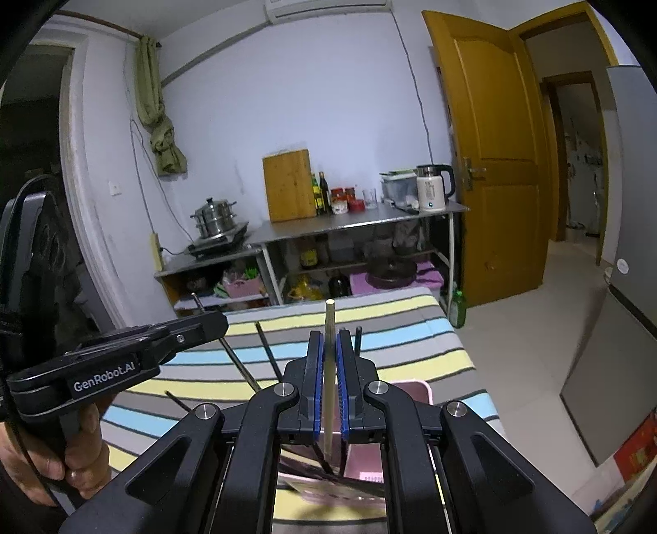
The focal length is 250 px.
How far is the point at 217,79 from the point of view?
122.8 cm

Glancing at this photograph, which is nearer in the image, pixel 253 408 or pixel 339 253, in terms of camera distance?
pixel 253 408

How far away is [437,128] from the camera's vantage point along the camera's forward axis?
136.1 cm

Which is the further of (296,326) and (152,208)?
(152,208)

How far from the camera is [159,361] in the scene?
0.09 m

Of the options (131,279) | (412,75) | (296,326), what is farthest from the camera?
(412,75)

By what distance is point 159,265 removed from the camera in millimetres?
1307

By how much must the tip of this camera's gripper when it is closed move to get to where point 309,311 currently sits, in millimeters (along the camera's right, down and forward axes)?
(-42, 49, 489)

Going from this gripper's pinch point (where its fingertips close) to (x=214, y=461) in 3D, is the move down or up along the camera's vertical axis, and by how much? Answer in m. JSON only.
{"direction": "down", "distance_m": 0.017}

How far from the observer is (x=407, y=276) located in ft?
4.38

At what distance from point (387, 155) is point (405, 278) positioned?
794 millimetres

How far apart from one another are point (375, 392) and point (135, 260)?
1533mm

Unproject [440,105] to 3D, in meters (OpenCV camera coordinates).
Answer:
(0.764, -1.144, 1.288)

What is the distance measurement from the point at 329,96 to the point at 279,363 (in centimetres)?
156.7

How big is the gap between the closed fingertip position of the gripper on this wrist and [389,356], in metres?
0.34

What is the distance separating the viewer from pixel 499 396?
0.89 meters

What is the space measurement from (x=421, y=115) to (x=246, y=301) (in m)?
1.61

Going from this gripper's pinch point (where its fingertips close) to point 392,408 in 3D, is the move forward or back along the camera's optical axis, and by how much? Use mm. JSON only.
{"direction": "back", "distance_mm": 60}

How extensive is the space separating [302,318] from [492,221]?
1.32m

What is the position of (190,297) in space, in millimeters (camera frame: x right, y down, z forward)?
(-874, 135, 1460)

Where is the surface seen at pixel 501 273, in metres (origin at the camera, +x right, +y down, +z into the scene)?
(1.182, -0.019, 1.411)

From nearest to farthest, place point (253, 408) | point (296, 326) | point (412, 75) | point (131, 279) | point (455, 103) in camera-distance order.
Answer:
1. point (253, 408)
2. point (296, 326)
3. point (455, 103)
4. point (131, 279)
5. point (412, 75)

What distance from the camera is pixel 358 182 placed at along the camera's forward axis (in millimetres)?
1535

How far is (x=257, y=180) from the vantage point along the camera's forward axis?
1.55m

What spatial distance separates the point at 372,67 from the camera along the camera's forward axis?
1.20m

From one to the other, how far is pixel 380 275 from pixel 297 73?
1410 mm
